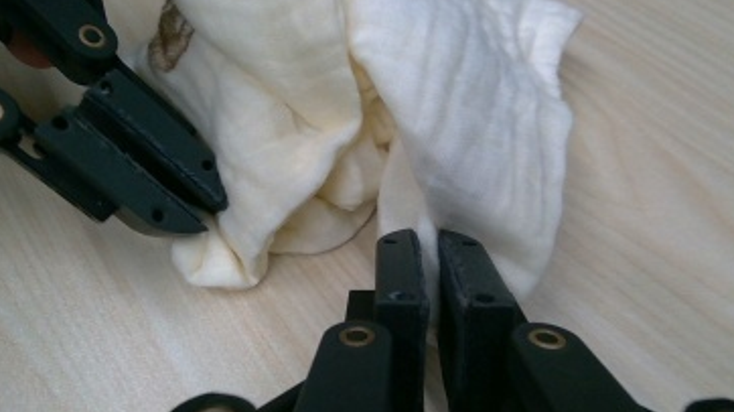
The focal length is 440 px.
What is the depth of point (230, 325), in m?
0.117
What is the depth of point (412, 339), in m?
0.069
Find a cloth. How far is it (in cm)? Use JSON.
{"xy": [363, 96], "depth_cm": 9.2}
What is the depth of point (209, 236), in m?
0.117
